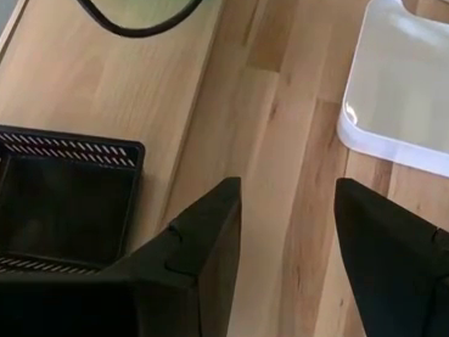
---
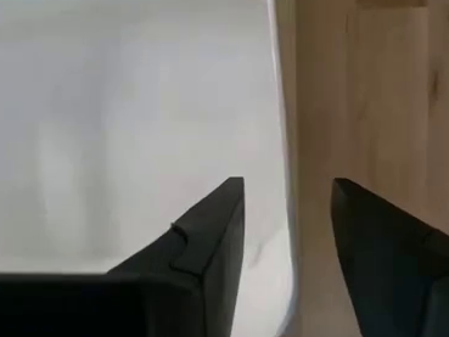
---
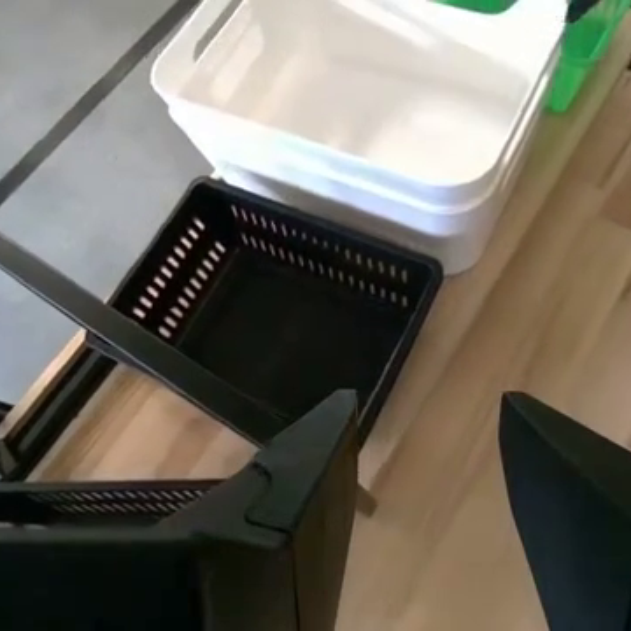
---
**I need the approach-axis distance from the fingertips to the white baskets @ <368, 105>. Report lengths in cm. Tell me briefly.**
Looks like 34.5 cm.

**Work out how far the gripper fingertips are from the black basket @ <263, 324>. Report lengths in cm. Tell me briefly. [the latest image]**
I'd put it at 27.0 cm.

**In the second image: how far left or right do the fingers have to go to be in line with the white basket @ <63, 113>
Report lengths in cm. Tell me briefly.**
Best guess: 11.6 cm to the left.

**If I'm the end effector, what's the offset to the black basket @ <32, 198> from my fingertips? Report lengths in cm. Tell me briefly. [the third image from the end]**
It's 21.9 cm to the left, 12.7 cm down and 21.8 cm forward.

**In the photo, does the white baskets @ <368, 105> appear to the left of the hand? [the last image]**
Yes

